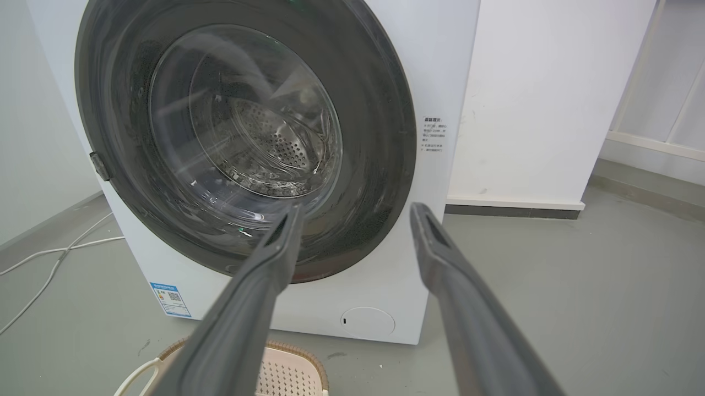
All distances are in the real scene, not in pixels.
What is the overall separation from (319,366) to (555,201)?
104.7 centimetres

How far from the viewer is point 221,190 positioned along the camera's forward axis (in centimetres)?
50.6

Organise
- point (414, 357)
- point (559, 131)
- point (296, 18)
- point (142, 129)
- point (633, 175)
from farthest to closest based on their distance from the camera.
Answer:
1. point (633, 175)
2. point (559, 131)
3. point (414, 357)
4. point (142, 129)
5. point (296, 18)

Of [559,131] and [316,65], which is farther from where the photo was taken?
[559,131]

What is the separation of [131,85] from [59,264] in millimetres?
949

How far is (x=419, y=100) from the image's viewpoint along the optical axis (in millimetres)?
350

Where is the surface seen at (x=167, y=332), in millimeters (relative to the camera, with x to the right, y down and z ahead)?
(-457, 347, 666)

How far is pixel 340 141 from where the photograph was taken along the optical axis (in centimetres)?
38.0

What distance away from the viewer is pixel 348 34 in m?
0.297

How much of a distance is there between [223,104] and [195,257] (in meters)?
0.283

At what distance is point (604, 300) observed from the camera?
70.4 cm

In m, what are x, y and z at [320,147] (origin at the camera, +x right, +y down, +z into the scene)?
(-0.049, -0.078, 0.447)

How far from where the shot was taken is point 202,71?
0.406 m

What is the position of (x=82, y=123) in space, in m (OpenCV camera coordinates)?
(-0.414, -0.110, 0.406)

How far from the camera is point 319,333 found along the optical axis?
62.6 cm

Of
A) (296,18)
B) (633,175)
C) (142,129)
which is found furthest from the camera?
(633,175)

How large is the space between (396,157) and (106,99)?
430 mm

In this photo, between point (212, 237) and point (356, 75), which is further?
point (212, 237)

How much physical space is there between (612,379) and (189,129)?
38.19 inches

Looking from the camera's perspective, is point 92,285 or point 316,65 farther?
point 92,285

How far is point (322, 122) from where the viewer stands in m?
0.417

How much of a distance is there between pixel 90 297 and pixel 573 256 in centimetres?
150.4

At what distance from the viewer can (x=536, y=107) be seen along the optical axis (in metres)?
0.879
